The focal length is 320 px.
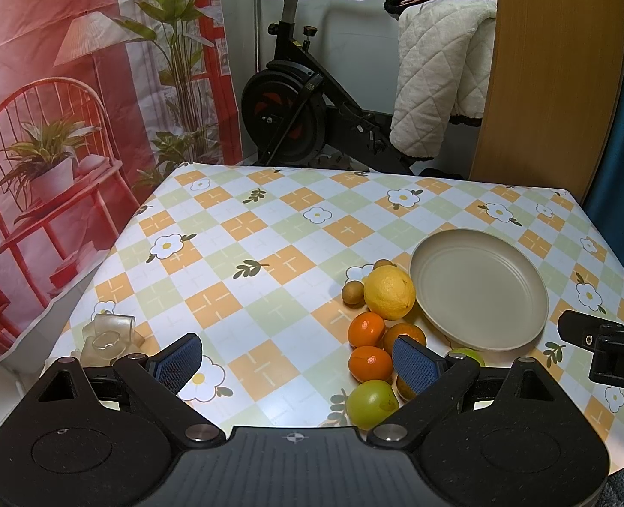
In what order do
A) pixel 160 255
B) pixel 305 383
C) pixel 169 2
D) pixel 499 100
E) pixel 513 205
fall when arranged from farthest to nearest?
pixel 169 2
pixel 499 100
pixel 513 205
pixel 160 255
pixel 305 383

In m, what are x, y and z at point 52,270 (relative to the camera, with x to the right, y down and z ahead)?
(-0.762, 0.043, 0.715)

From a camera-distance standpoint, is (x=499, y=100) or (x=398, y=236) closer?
(x=398, y=236)

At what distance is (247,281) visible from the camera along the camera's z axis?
40.3 centimetres

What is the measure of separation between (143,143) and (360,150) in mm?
821

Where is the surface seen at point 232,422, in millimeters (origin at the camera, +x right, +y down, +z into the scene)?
(-75, 162, 271)

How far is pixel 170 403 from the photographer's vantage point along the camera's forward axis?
6.6 centimetres

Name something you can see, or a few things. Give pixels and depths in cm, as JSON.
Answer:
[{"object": "oranges", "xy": [367, 328], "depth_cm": 31.5}]

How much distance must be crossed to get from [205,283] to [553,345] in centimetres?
46.0

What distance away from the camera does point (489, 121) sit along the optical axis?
0.63 metres

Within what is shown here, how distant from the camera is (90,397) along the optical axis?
0.06 m

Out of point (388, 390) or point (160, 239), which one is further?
point (160, 239)

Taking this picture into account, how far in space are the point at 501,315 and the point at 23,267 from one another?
1077 mm

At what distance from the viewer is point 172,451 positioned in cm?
5.4

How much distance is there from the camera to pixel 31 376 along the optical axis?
2.227 ft

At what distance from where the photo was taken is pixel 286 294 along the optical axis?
0.39m

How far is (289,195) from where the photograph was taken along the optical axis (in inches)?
21.29

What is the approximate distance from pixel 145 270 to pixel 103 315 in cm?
12.5
